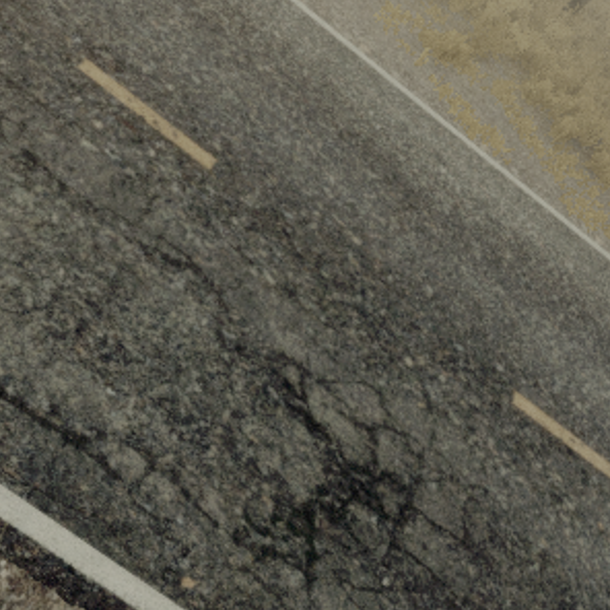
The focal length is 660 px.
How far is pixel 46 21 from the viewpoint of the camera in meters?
5.86

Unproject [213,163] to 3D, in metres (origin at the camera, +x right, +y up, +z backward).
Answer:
(-0.94, 1.43, -6.48)

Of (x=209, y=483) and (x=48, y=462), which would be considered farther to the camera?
(x=209, y=483)

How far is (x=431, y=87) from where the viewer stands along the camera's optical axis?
10.1 meters

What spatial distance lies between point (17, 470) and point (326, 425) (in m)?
2.73

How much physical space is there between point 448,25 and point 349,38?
2785 mm

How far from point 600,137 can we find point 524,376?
231 inches

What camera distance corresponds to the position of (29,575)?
441cm

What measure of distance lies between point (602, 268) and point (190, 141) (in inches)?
261

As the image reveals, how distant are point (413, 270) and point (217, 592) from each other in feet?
13.2

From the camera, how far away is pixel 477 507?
22.5 ft

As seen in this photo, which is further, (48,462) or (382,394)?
(382,394)

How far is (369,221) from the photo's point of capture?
24.8 feet

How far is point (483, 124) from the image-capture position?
10.5m

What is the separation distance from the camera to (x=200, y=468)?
5285mm

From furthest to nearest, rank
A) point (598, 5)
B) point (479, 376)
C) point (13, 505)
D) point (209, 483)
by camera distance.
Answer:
1. point (598, 5)
2. point (479, 376)
3. point (209, 483)
4. point (13, 505)

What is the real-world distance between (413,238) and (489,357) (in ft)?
4.99

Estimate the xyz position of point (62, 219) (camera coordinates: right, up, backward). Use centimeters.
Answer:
(-204, 72, -525)

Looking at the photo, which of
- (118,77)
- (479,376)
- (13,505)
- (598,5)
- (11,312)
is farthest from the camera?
(598,5)

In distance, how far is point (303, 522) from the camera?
224 inches

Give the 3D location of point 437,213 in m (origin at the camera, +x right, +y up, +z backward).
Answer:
(1.55, 1.17, -8.42)

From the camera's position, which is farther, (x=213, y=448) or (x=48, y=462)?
(x=213, y=448)

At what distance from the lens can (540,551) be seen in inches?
281
